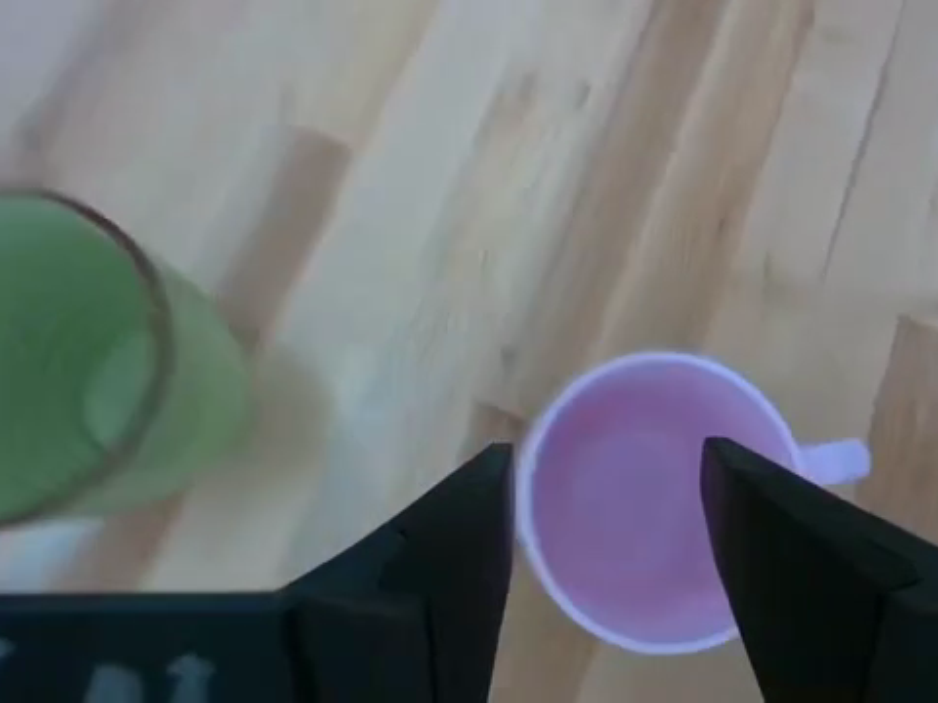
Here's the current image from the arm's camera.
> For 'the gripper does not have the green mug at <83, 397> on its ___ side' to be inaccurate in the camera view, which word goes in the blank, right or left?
left
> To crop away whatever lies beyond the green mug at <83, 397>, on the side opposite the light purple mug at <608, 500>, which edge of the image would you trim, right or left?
left
